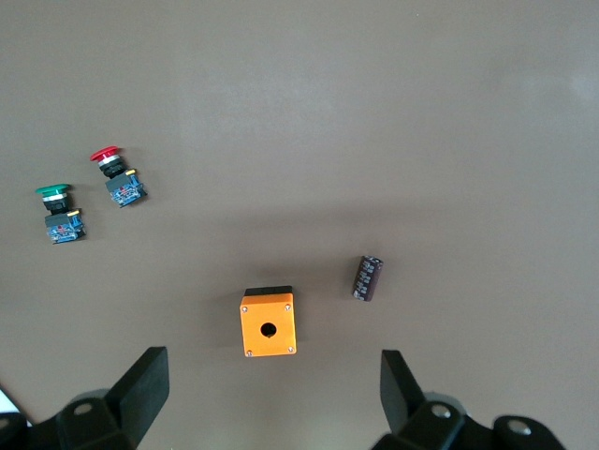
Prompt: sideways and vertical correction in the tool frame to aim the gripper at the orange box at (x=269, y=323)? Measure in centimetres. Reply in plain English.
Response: The sideways and vertical offset from the gripper's axis to the orange box at (x=269, y=323) is 3.2 cm left and 11.7 cm down.

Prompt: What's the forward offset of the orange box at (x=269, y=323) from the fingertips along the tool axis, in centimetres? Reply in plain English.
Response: The gripper's remaining advance to be level with the orange box at (x=269, y=323) is 33.5 cm.

